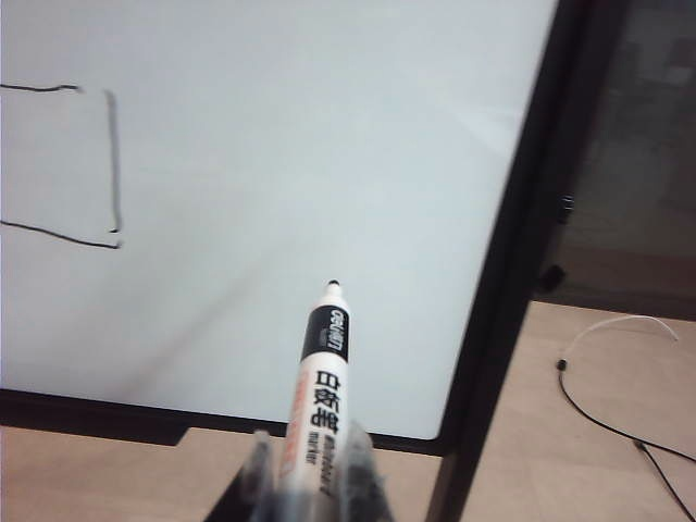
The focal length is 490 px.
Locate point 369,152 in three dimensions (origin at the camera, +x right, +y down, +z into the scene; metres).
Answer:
(0.010, -0.073, 0.337)

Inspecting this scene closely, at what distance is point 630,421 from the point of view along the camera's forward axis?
152.3cm

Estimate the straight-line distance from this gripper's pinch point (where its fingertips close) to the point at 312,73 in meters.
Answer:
0.271

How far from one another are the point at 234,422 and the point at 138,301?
0.465ft

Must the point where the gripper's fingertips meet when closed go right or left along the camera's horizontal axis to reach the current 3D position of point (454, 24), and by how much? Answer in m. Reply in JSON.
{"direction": "right", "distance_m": 0.069}

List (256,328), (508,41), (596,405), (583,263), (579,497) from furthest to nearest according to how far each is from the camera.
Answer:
(583,263) > (596,405) > (579,497) > (256,328) > (508,41)

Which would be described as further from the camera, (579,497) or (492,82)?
(579,497)

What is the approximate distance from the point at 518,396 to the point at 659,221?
1028 mm

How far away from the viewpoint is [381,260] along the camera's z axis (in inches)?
14.62

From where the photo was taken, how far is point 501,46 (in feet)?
0.999

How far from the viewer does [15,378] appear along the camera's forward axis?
438mm

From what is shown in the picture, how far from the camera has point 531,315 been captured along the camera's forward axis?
204.6 centimetres

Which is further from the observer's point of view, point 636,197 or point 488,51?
point 636,197

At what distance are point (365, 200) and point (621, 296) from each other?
2170 mm

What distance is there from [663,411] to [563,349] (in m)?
0.365

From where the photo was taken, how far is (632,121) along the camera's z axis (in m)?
1.823

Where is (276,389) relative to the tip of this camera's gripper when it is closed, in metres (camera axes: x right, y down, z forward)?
(-0.059, 0.077, 0.336)

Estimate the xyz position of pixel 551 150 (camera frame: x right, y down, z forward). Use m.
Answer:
(0.124, -0.068, 0.310)

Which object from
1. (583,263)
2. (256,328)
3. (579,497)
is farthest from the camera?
(583,263)

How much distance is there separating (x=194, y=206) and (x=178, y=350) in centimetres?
13.3

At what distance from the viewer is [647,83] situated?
5.783 feet

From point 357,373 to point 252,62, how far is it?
25.3 centimetres

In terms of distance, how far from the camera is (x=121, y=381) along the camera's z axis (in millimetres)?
435

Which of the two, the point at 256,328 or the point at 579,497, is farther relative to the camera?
the point at 579,497

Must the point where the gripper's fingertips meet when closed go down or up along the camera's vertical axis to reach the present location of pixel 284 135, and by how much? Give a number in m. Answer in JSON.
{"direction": "up", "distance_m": 0.121}

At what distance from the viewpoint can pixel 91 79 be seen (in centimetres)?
32.5

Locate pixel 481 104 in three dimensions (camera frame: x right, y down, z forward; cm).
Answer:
(8.2, -9.9, 31.9)
